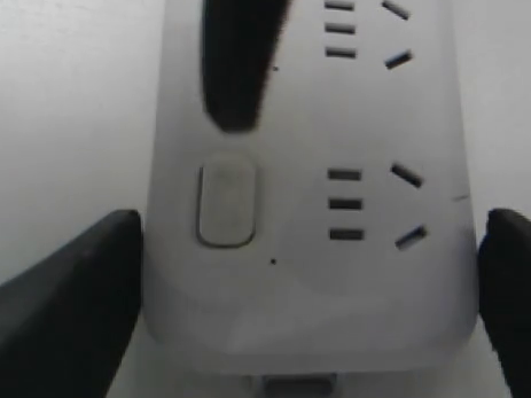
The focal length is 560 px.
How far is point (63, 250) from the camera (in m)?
0.096
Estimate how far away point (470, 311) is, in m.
0.121
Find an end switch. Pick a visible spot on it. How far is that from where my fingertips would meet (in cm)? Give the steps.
Where the fingertips would meet: at (317, 274), depth ~ 12.0 cm
End switch: at (226, 204), depth ~ 11.6 cm
Ahead = object depth - fingertip depth = 11.6 - 12.0 = -0.4 cm
Right of the fingertips ~ -1.9 cm
Down from the fingertips ~ -1.5 cm
Distance = sqrt(ahead**2 + right**2 + down**2) = sqrt((-0.4)**2 + (-1.9)**2 + (-1.5)**2) = 2.5 cm
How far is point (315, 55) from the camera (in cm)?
13.0
